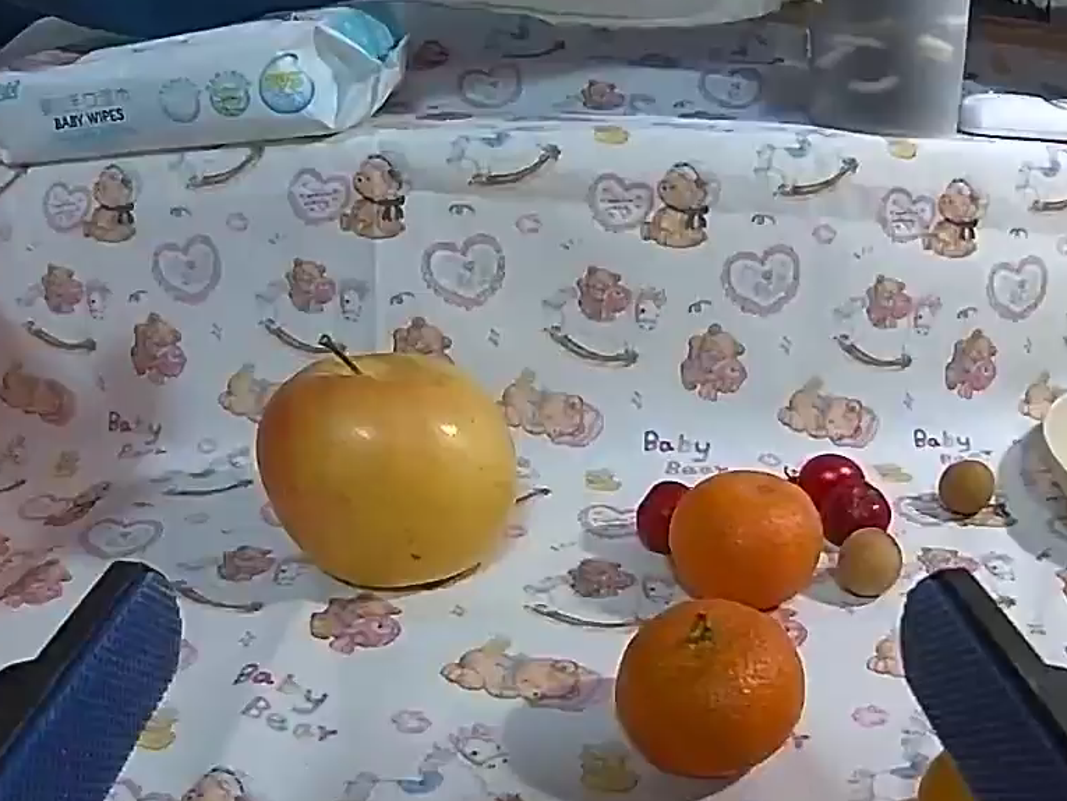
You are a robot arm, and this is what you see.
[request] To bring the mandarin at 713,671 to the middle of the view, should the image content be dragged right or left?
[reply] left
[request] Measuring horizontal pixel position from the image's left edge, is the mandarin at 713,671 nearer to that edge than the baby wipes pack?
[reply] no
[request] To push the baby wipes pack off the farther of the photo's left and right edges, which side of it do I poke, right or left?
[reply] left
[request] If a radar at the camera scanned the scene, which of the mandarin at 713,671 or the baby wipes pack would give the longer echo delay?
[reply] the baby wipes pack
